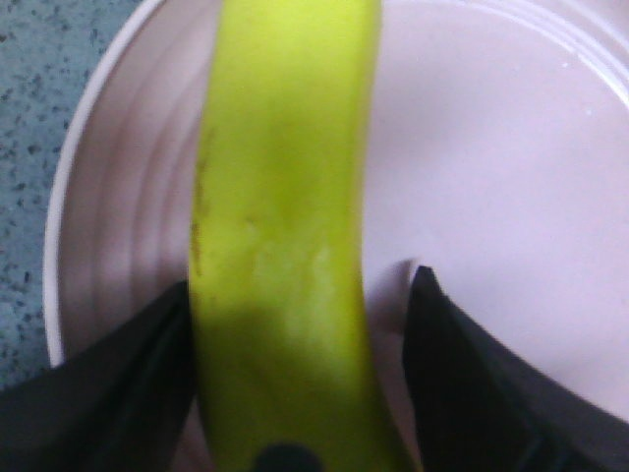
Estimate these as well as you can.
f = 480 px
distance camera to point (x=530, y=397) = 7.5 centimeters
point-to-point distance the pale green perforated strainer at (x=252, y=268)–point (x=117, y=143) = no pale green perforated strainer visible
